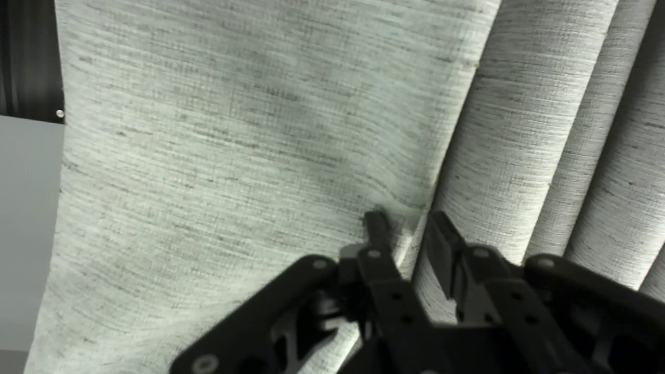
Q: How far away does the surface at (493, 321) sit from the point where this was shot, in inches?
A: The surface at (493, 321) sits about 3.8 in away.
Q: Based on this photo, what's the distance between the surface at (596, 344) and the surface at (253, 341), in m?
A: roughly 0.092 m
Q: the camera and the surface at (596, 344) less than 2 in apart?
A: Nope
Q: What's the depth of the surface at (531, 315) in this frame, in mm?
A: Roughly 90 mm.
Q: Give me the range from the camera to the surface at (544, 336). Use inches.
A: It's about 3.2 in away.
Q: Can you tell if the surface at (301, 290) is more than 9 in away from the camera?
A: Nope
